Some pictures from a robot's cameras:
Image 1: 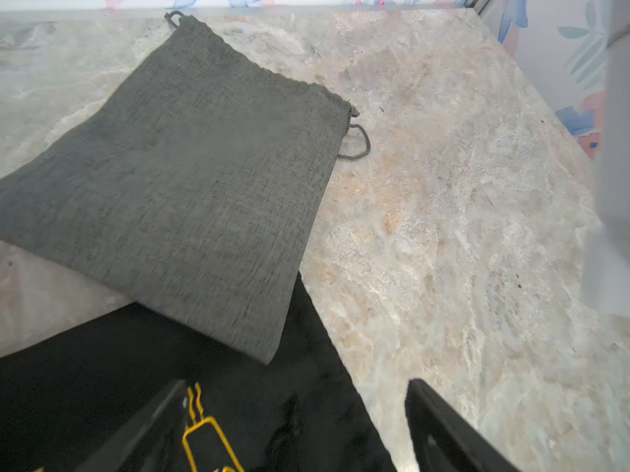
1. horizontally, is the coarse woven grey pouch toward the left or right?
Left.
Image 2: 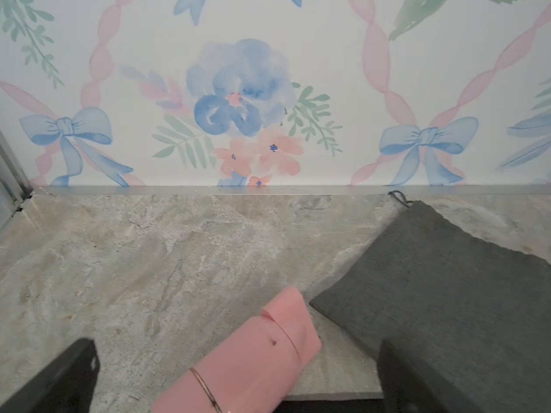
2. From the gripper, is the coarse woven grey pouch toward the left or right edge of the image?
Right.
